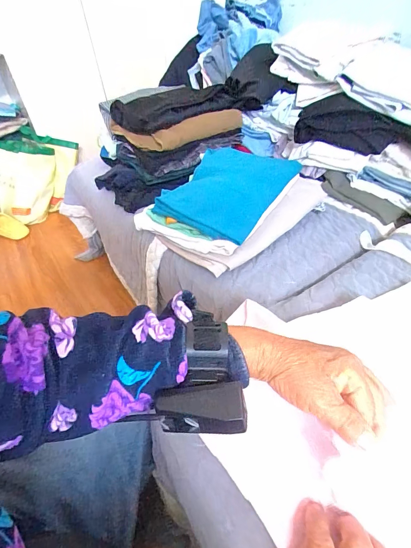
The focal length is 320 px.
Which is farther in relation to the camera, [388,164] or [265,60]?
[265,60]

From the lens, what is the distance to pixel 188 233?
2.004 feet

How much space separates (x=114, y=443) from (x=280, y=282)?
33.6 cm

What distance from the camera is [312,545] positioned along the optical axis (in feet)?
0.84

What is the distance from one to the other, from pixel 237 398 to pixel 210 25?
1126mm

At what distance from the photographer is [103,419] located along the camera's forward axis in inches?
10.19

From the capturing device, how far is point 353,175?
0.68 m

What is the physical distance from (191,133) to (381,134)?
15.87 inches

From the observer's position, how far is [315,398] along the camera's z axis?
252 millimetres

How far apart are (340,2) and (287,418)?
41.35 inches

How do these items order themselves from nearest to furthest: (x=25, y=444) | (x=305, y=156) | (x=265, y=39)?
(x=25, y=444) → (x=305, y=156) → (x=265, y=39)

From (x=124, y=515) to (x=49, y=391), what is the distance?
0.721ft

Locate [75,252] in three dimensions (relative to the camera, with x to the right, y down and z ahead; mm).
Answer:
(-558, -94, 1394)

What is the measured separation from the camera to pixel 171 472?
37.0 cm

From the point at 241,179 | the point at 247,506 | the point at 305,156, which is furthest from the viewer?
the point at 305,156

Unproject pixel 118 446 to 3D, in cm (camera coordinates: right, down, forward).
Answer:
(-10.1, 20.0, 37.7)

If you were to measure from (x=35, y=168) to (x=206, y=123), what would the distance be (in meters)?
1.36

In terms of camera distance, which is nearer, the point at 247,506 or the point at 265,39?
the point at 247,506

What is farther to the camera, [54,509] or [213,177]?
[213,177]

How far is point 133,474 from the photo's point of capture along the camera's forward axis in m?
0.38

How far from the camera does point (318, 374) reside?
0.849 ft

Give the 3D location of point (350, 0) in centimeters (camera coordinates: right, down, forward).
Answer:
(38.1, -72.0, 85.5)

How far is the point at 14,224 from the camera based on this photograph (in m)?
1.59
